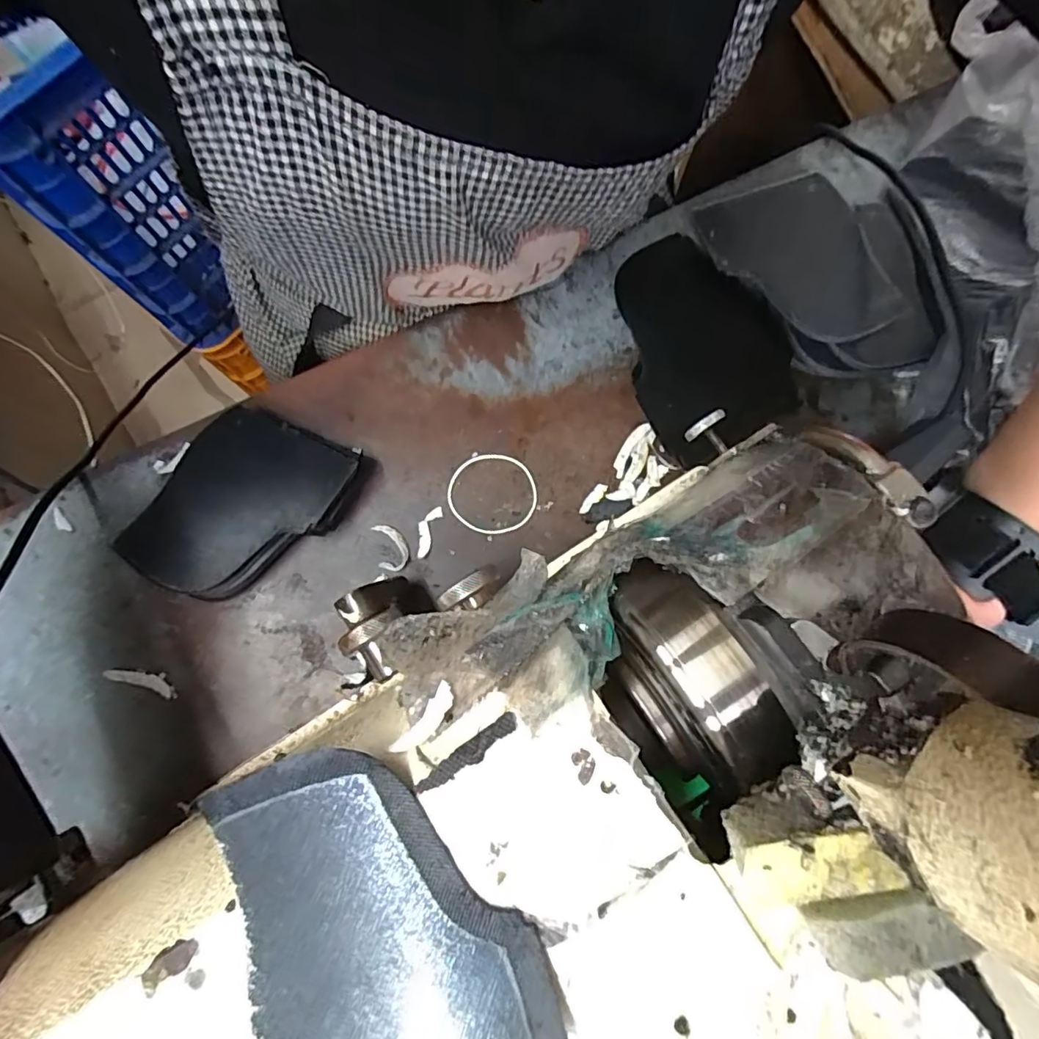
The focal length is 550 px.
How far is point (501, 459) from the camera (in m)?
0.342
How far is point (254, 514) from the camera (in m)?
0.319
